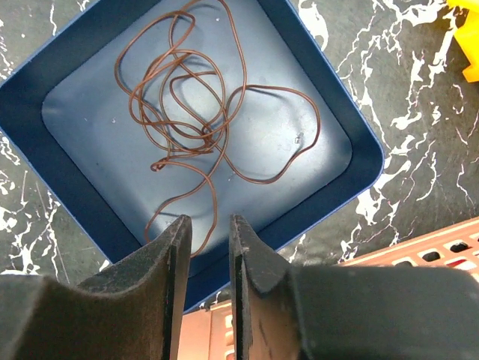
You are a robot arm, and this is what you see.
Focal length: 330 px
Q1. Are the gripper fingertips closer than 21cm to the navy tray at pixel (20,120)? Return a boolean.
A1. True

